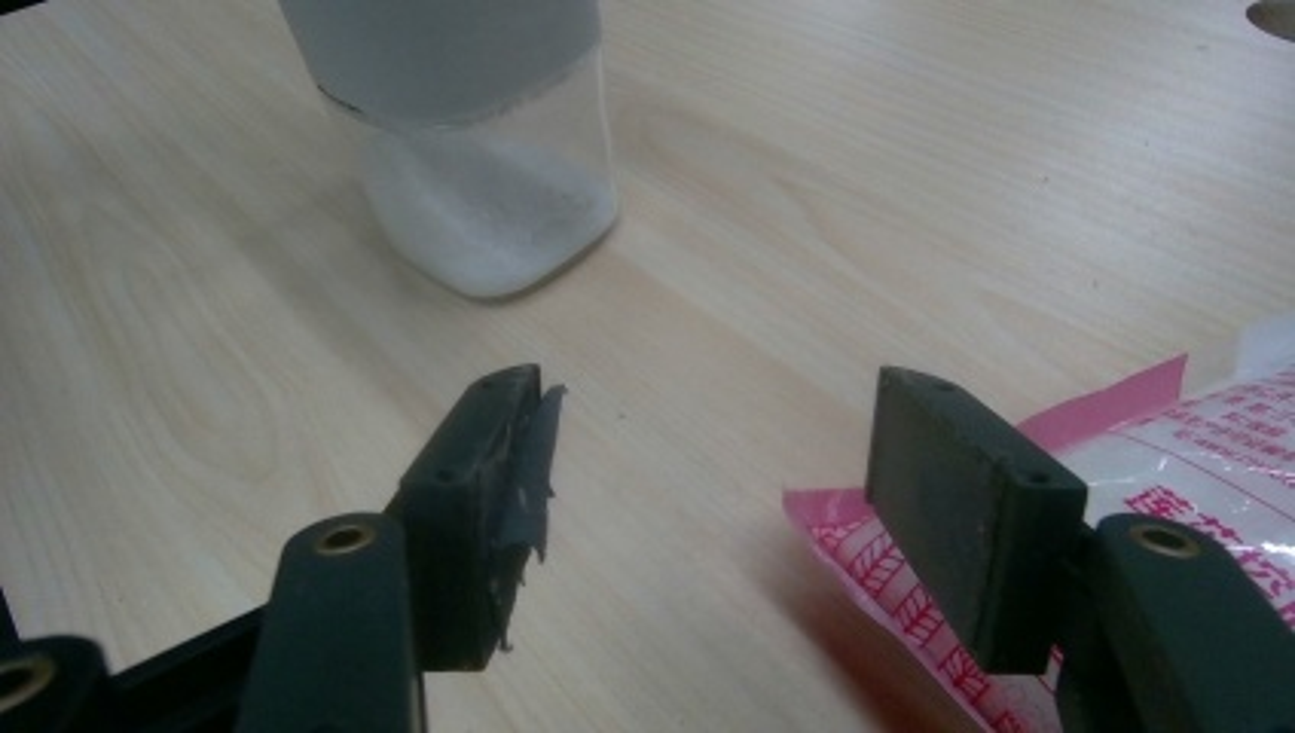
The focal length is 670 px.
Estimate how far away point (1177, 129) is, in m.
0.261
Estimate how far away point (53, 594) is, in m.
0.167
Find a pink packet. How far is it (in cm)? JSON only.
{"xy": [1180, 459], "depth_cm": 12.6}
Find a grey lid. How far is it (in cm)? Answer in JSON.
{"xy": [426, 62], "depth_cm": 15.3}
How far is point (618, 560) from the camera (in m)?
0.164
